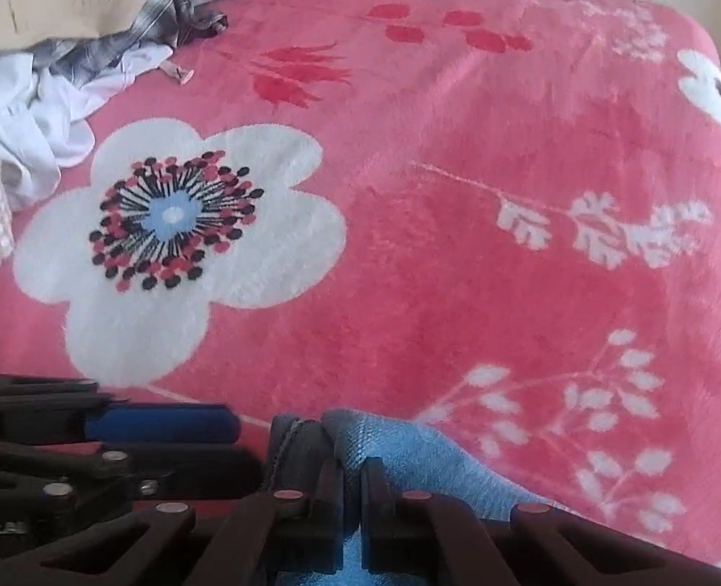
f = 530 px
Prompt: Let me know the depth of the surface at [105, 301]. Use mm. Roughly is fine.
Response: I'd say 310 mm.

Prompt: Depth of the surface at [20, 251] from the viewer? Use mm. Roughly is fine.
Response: Close to 333 mm.

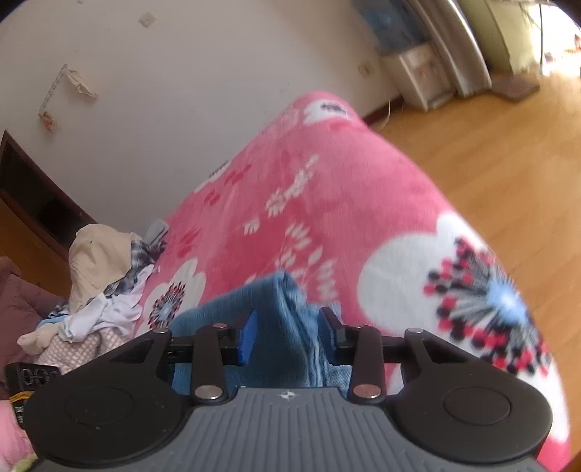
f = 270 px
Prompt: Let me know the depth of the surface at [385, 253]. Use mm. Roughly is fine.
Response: I'd say 230 mm.

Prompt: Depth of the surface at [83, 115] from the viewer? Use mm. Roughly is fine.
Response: Close to 1205 mm.

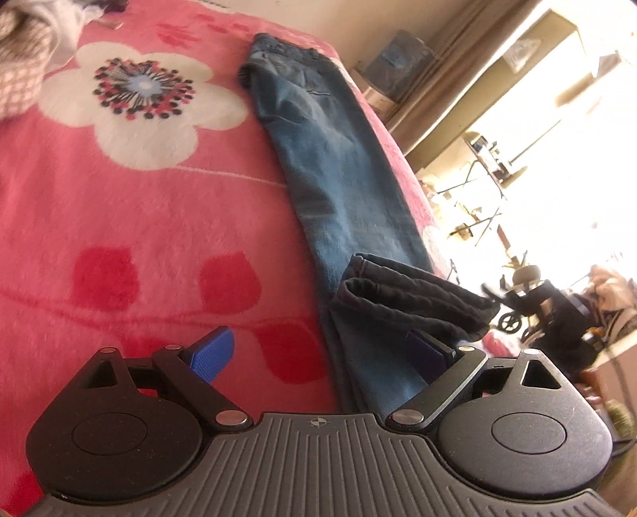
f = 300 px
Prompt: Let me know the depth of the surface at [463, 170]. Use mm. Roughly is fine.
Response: I'd say 1791 mm.

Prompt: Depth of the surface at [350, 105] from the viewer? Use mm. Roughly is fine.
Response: Close to 449 mm.

